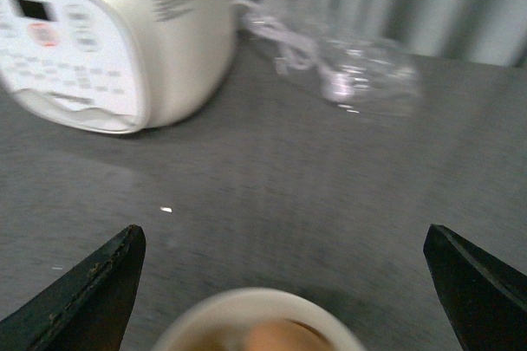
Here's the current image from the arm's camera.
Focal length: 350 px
[request] gripper pushed 0.04 m where it points... still short of the white bowl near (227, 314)?
[reply] yes
[request] Is the white bowl positioned to the left or right of the gripper in this frame? Use a full sentence.
[reply] The lateral correction needed for the white bowl is to the left.
